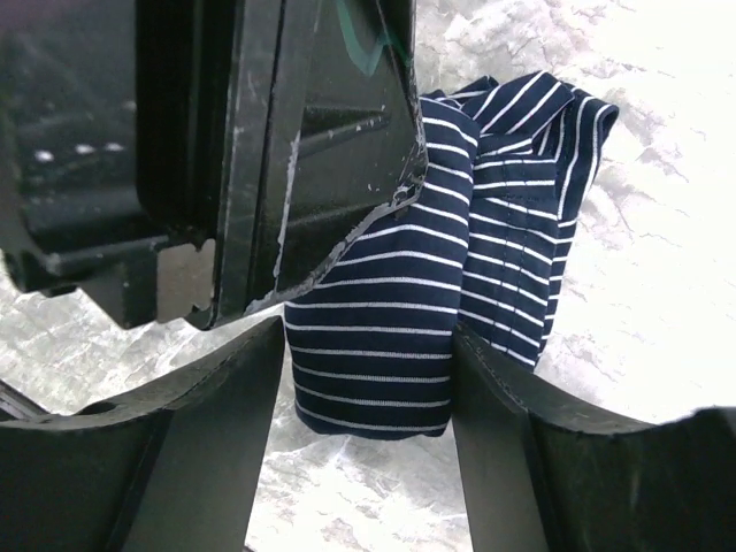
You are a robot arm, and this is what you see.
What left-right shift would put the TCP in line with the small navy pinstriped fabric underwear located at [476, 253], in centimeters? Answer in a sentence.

That's 3.5 centimetres right.

